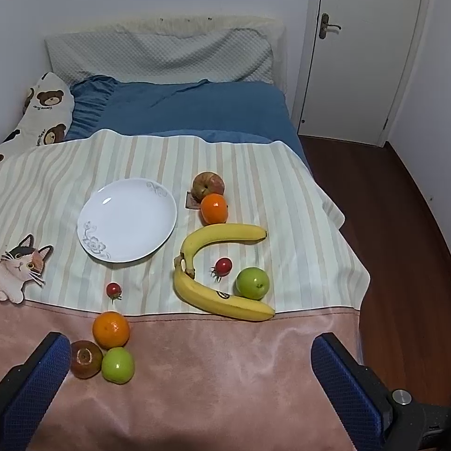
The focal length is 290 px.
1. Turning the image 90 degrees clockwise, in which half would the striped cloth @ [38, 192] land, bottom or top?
top
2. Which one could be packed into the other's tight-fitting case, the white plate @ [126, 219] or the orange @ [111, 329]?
the orange
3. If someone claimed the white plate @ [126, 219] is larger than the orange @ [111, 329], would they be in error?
no
